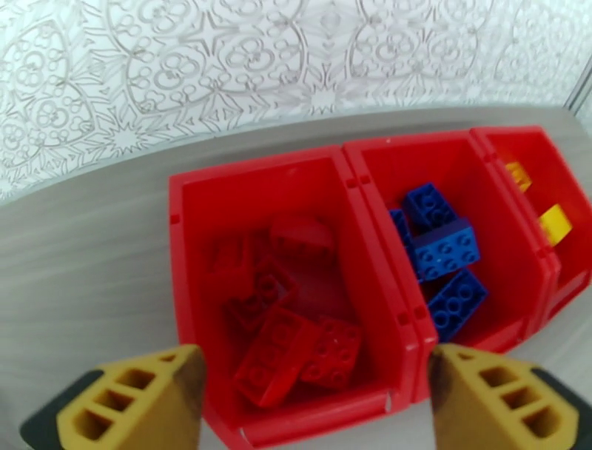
<question>For someone facing the lens head-on, which arm, left or right, would have to reach across their body to touch the square blue brick at pixel (x=455, y=303)?</question>
<answer>Right</answer>
<question>From the camera's point of view, which way should the gripper move to reach the yellow brick at pixel (x=556, y=223), right or left?</question>
<answer>Right</answer>
<question>If this photo were printed on clear film and viewed from the front, would the yellow brick at pixel (x=556, y=223) be on the right or left of the square blue brick at pixel (x=455, y=303)?</question>
<answer>Right</answer>
